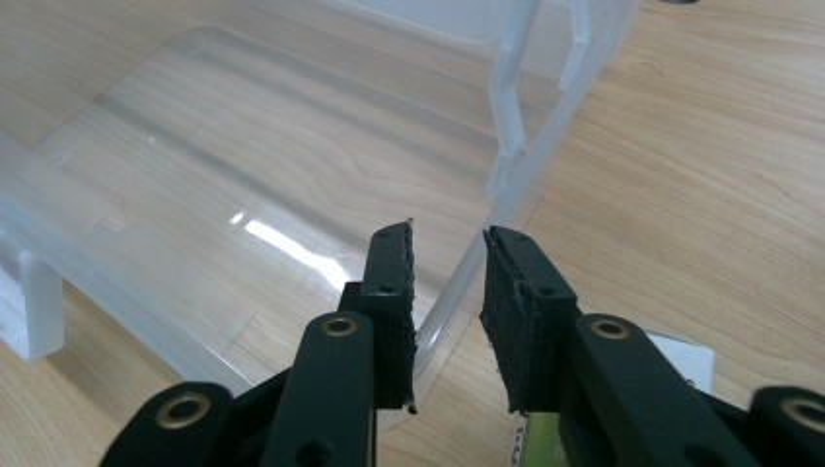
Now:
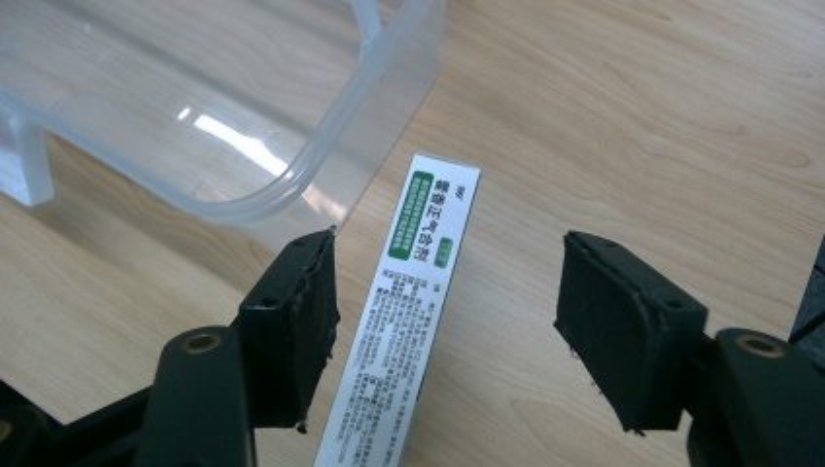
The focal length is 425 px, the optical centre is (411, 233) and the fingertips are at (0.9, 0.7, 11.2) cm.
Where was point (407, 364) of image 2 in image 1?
out of view
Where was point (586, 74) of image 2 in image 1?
[734, 188]
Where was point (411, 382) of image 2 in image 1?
out of view
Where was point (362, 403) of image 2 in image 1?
out of view
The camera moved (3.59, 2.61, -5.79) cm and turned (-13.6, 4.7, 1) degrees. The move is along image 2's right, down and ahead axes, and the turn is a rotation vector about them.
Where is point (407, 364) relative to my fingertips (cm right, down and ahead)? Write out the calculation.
In image 1: out of view, so can't triangulate
Depth by eye: about 14.7 cm
Right of the camera = (x - centre x) * depth / focal length = (407 - 411) * 14.7 / 425 = -0.1 cm
Down from the camera = (y - centre y) * depth / focal length = (364 - 233) * 14.7 / 425 = 4.5 cm
Offset = (right, down, depth) - fingertips = (-0.1, 4.5, 14.7) - (0.9, 0.7, 11.2) = (-1.0, 3.8, 3.5) cm
Would the fingertips close on that exact spot? no
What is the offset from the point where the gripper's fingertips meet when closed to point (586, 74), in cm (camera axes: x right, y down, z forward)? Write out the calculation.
In image 1: (734, 188)
Lens distortion: small
Without the rotation = (734, 188) rotated by (13.6, -4.7, -1) degrees = (696, 82)
Shift in x = 696 - 586 = 110 px
Pixels from centre = 696 - 411 = 285 px
Depth = (focal length * move right - pixels from centre * move ahead) / shift = (425 * 3.59 - 285 * (-5.79)) / 110 = (1525.75 - (-1650.15)) / 110 = 3175.9 / 110 = 28.9 cm
Right of the camera = (x - centre x) * depth / focal length = (586 - 411) * 28.9 / 425 = 11.9 cm
Down from the camera = (y - centre y) * depth / focal length = (74 - 233) * 28.9 / 425 = -10.8 cm
Offset = (right, down, depth) - fingertips = (11.9, -10.8, 28.9) - (0.9, 0.7, 11.2) = (11.0, -11.5, 17.7) cm
Would the fingertips close on that exact spot? no
